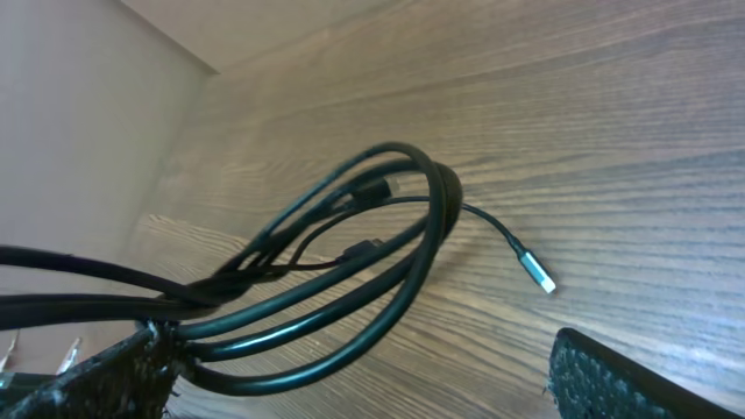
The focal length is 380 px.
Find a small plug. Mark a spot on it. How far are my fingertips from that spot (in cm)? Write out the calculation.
Where the fingertips would meet: at (368, 346), depth ≈ 9.5 cm
Small plug: at (529, 261), depth ≈ 26.9 cm
Forward = object depth − fingertip depth = 26.9 − 9.5 = 17.4 cm
Right of the fingertips ≈ 11.4 cm
Down from the fingertips ≈ 0.4 cm
Distance = √(forward² + right² + down²) = √(17.4² + 11.4² + 0.4²) = 20.8 cm
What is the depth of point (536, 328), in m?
0.255
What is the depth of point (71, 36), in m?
0.772
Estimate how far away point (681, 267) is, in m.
0.218
